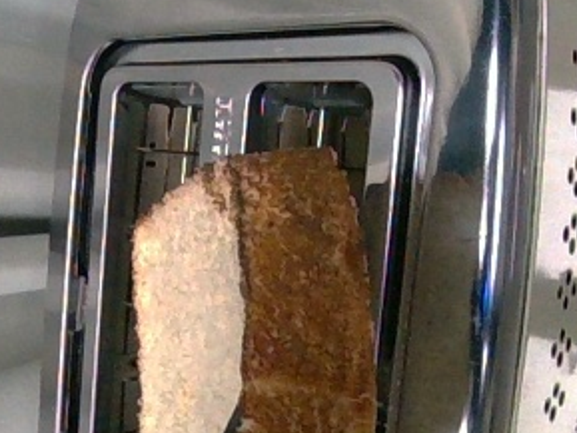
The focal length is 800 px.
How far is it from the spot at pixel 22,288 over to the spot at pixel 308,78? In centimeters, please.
My estimate is 23.4 centimetres.
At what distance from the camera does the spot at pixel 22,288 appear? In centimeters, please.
Estimated at 37.2 centimetres.
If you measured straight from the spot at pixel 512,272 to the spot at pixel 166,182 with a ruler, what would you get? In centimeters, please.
Around 10.7 centimetres.
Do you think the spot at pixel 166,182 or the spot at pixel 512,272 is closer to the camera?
The spot at pixel 512,272, by the look of it.
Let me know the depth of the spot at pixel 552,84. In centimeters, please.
Roughly 17.5 centimetres.
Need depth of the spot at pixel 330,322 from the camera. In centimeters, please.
I'd estimate 8.4 centimetres.
